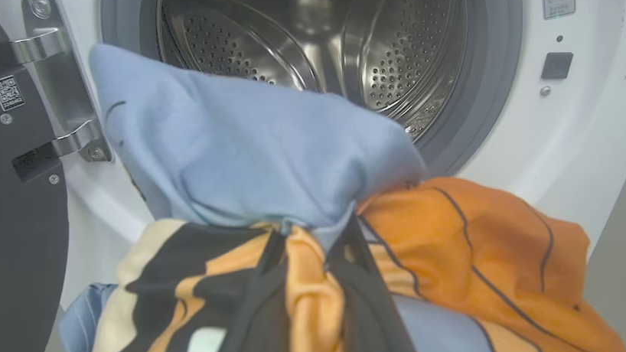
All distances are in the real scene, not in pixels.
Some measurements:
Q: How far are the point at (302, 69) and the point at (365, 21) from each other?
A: 12.7 cm
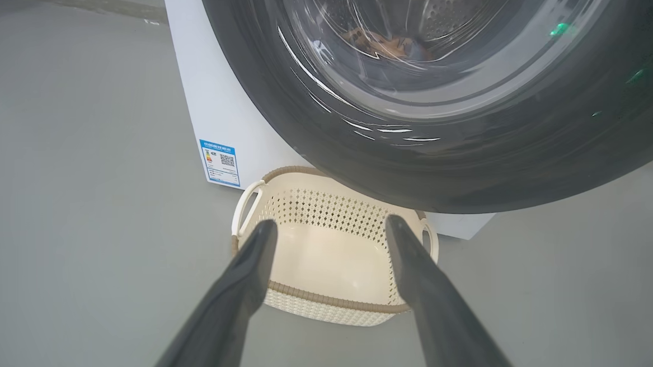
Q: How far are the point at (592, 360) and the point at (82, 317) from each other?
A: 81.6 cm
